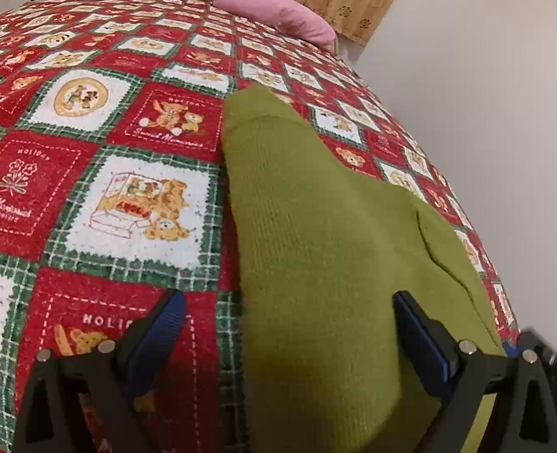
### is the surface at (339, 288) closer than 43 millimetres to the camera
No

### is the surface at (204, 189) closer than 120 millimetres to the camera
No

### is the surface at (299, 432) closer than 30 millimetres to the camera
No

